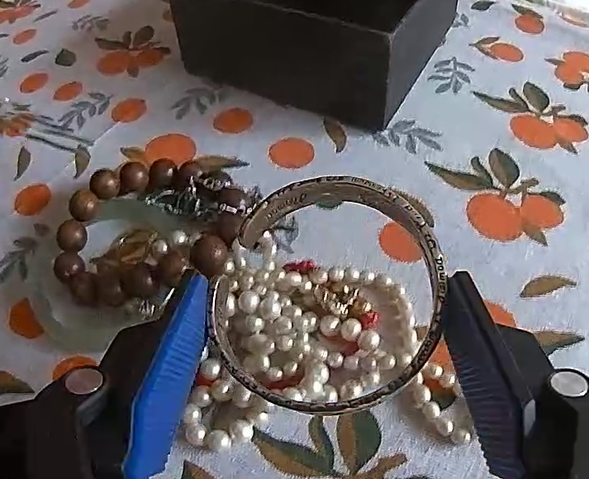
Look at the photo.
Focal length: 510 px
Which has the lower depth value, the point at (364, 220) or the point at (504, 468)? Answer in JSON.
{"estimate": "point at (504, 468)"}

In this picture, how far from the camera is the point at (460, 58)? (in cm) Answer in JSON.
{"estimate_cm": 27.7}

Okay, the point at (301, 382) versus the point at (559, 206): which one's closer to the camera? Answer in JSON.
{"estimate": "point at (301, 382)"}

